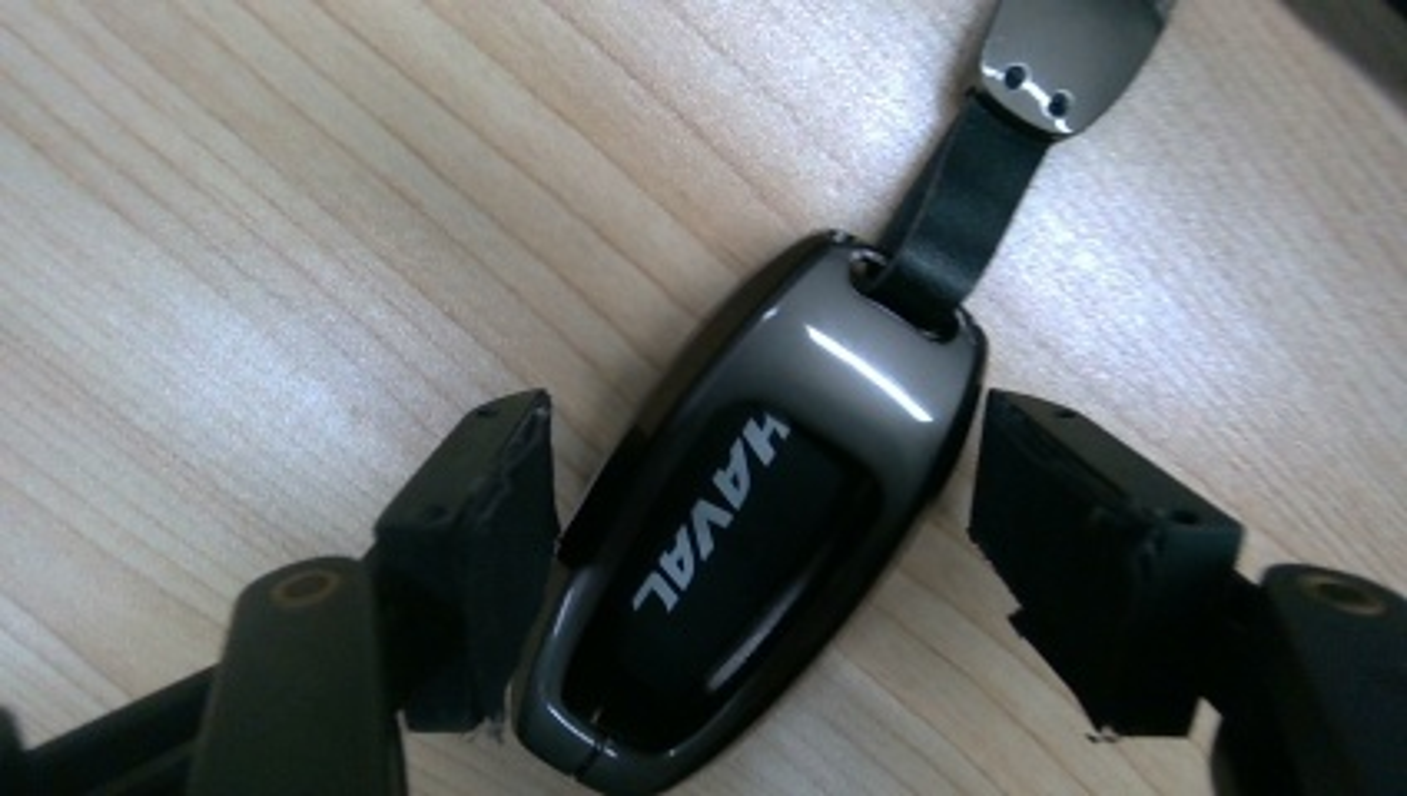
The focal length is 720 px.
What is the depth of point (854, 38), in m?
0.10
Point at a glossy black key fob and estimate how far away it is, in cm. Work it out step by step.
Pixel: (778, 465)
Opposite edges: (622, 446), (855, 606)
Size in the image = √((855 - 622)² + (606 - 446)²) = 283 px
True size ≈ 4.0 cm
Depth = focal length · true size / size in the image = 720 · 4.0 / 283 = 10.2 cm
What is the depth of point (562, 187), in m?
0.11
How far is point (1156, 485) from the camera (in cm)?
6.8
